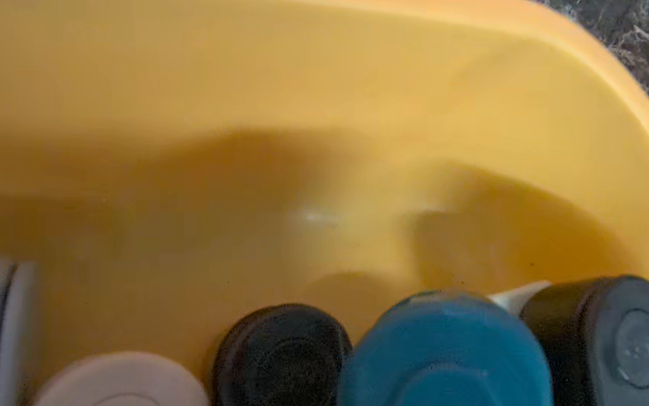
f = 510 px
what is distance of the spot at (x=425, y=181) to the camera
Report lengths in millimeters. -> The depth is 148 mm.
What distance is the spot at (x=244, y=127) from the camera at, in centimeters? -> It's roughly 11.5 cm from the lens.
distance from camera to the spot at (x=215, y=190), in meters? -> Close to 0.135 m.
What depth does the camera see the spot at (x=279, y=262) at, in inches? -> Roughly 5.7 in.
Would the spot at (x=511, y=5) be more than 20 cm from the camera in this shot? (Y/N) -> N
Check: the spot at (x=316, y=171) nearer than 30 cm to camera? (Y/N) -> Y
